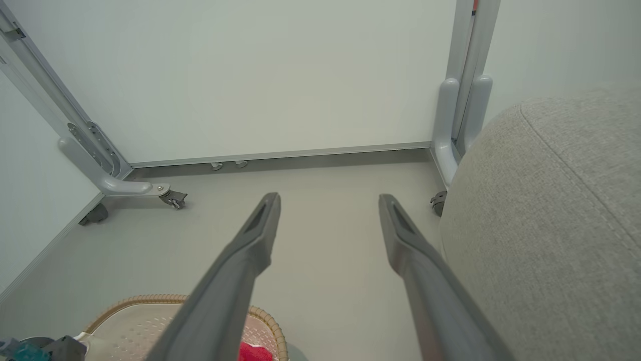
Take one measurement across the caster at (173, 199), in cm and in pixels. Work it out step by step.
Physical size ≈ 6.9 cm
Opposite edges: (159, 196), (184, 202)
Size in the image = √((184 - 159)² + (202 - 196)²) = 26 px
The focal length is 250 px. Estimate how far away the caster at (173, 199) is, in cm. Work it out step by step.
Distance = focal length × physical size / size in the image = 250 × 6.9 / 26 = 66.3 cm
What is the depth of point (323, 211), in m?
0.60
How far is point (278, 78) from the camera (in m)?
0.56
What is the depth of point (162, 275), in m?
0.54
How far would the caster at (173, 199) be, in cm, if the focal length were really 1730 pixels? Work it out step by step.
Distance = focal length × physical size / size in the image = 1730 × 6.9 / 26 = 459.1 cm
